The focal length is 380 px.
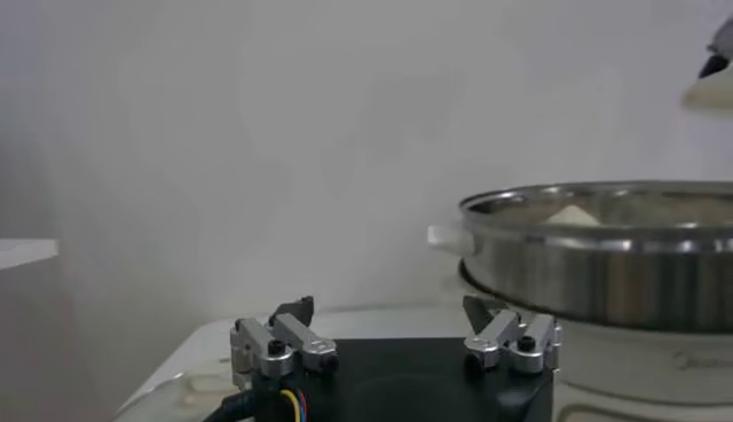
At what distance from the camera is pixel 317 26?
24.27 inches

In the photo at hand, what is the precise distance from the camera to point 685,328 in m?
0.250

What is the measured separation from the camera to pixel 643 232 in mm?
246

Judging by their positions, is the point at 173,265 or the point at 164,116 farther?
the point at 173,265

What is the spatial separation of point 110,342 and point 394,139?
66.6cm

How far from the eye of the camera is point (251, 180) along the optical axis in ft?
2.184

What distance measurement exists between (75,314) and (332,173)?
0.565m

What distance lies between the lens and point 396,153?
655mm

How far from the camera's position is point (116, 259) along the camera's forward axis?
0.694 meters

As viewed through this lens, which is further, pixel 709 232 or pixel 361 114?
pixel 361 114

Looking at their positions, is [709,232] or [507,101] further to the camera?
[507,101]

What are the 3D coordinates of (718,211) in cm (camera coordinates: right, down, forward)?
(37.7, -0.6, 40.1)

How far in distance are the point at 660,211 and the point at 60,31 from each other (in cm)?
92.3

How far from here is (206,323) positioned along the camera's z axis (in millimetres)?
703

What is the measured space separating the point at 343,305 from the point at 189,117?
429 millimetres

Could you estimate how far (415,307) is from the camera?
2.273ft

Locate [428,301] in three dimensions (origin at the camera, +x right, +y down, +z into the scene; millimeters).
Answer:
(116, 156, 706)

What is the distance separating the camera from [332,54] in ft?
2.050

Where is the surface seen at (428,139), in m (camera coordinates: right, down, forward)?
(0.107, -0.134, 0.650)

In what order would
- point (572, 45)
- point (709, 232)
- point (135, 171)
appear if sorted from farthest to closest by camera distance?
point (135, 171) > point (572, 45) > point (709, 232)

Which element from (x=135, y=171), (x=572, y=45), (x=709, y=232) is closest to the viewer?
(x=709, y=232)

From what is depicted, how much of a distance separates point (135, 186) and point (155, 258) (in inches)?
5.31

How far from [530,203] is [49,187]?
803mm
